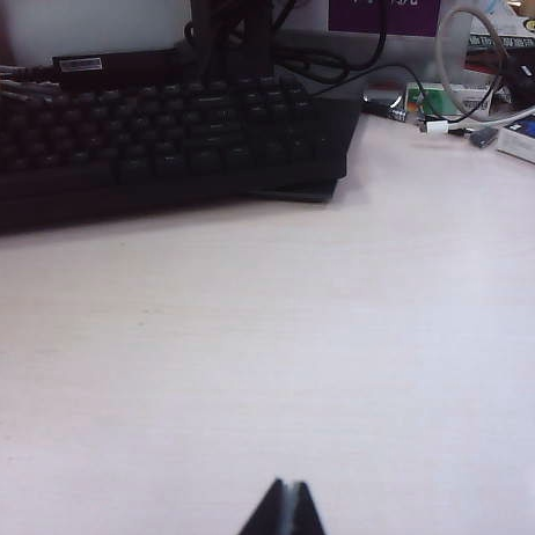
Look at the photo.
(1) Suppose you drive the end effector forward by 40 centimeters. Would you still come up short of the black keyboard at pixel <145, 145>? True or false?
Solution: False.
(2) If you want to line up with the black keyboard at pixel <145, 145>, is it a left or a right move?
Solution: left
